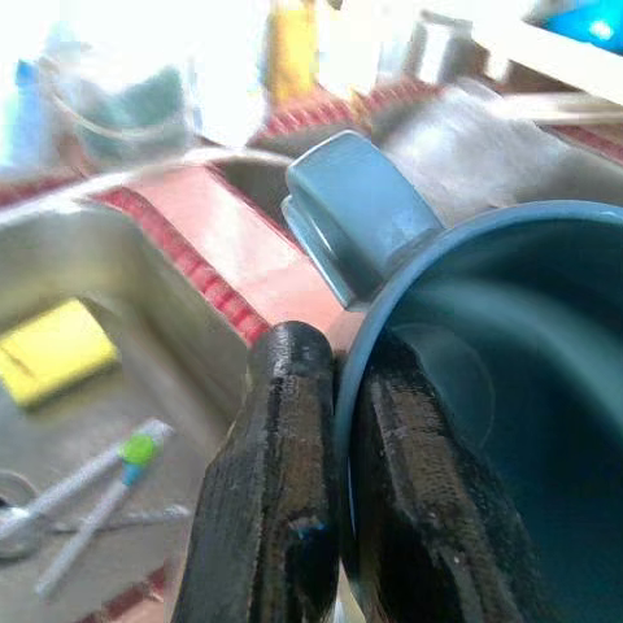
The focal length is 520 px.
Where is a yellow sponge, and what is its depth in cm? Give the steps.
Location: (51, 351)
Endpoints: (33, 318), (69, 387)
Size in pixels = sqrt((69 - 33)**2 + (387 - 318)**2) = 78 px
Real size ~ 7.1 cm
Distance = focal length * real size / size in pixels = 520 * 7.1 / 78 = 47.3 cm
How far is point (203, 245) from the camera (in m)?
0.382
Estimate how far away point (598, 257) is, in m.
0.076
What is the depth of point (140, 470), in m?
0.418
